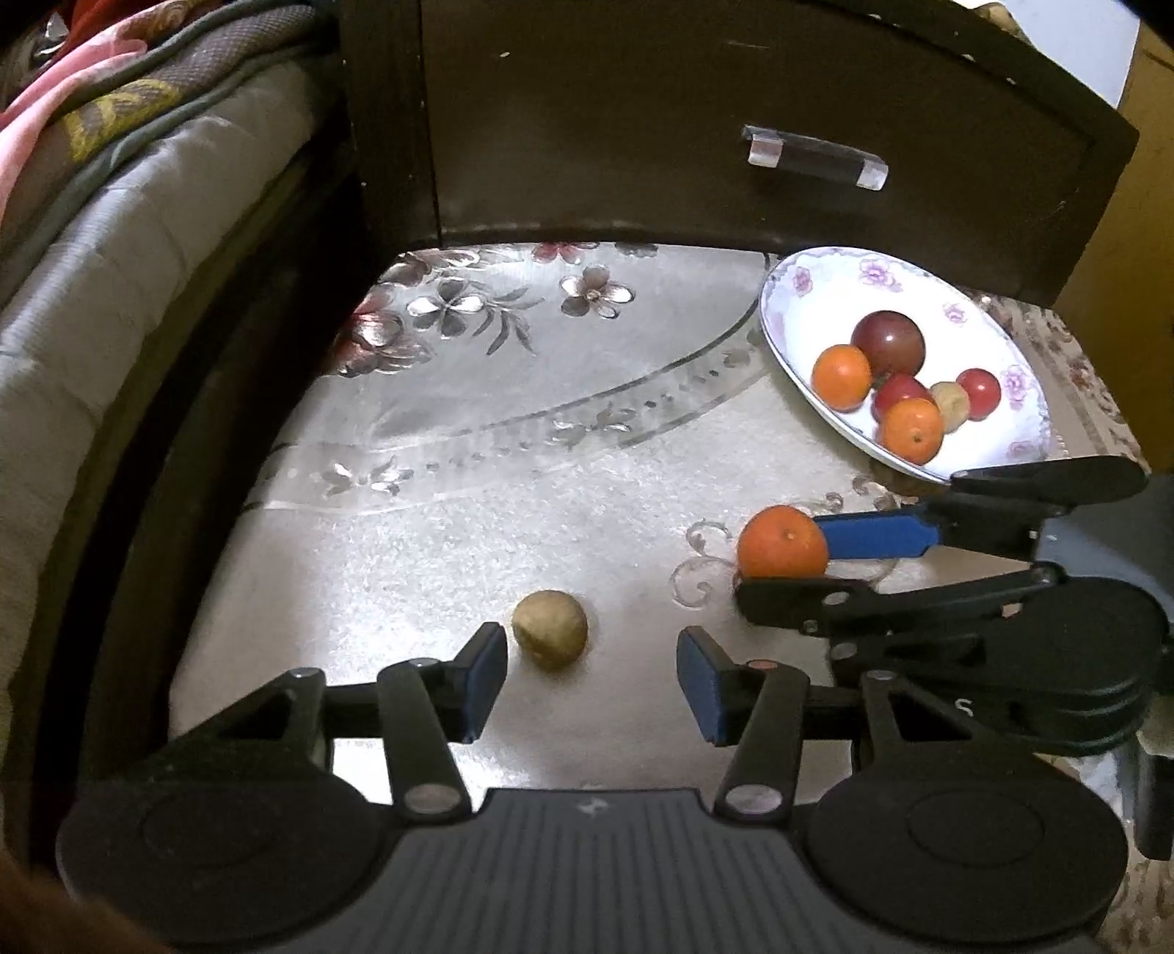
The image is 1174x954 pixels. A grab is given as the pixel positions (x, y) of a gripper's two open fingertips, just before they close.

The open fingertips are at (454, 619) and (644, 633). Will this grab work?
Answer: Yes

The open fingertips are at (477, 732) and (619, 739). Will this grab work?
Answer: No

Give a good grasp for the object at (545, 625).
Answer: [[481, 637], [615, 639]]

